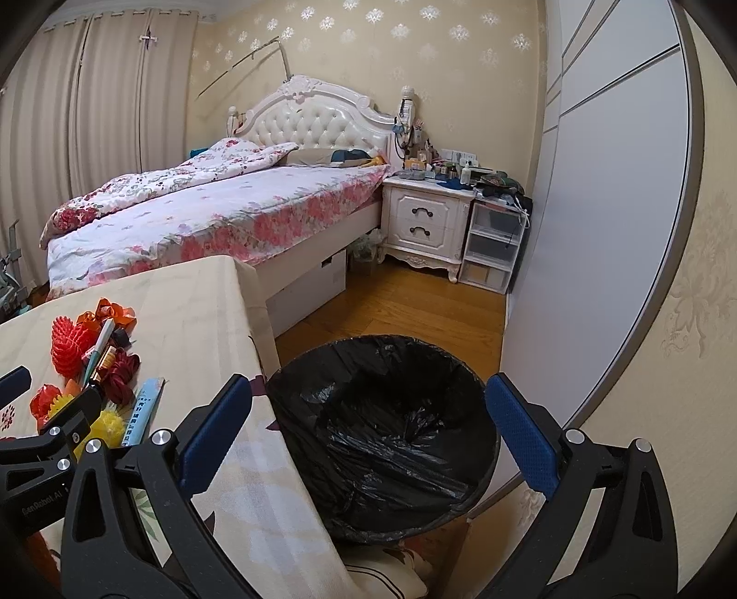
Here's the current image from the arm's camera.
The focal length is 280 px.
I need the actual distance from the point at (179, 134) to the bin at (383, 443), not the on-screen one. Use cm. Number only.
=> 336.0
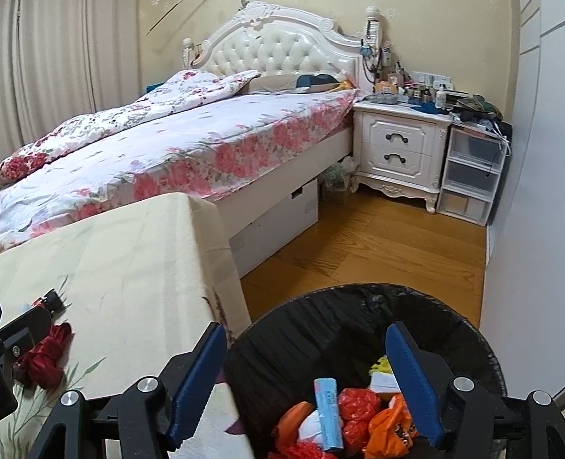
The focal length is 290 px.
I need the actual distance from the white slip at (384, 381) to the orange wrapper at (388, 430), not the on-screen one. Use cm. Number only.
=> 6.6
